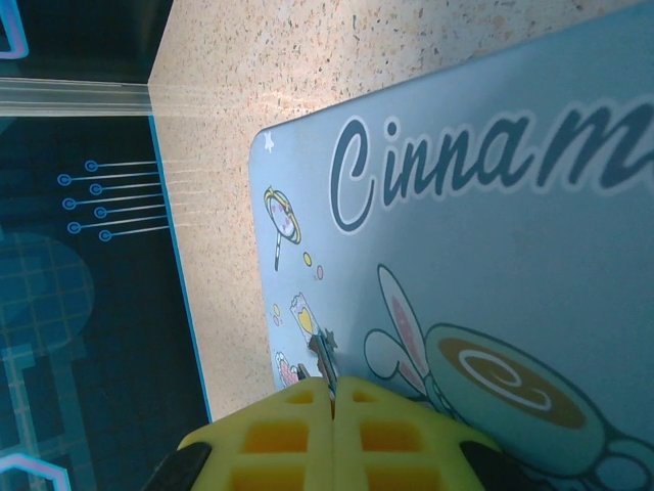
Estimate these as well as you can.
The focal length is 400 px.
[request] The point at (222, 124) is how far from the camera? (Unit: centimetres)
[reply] 35.4 cm
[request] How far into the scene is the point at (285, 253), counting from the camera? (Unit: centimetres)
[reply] 11.5 cm
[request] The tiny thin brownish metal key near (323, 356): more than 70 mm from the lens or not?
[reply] yes
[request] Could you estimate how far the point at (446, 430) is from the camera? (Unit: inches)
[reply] 2.6 in
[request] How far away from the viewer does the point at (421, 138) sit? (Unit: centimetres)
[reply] 6.7 cm
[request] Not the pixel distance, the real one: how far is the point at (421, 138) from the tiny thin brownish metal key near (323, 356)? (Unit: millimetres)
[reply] 63 mm
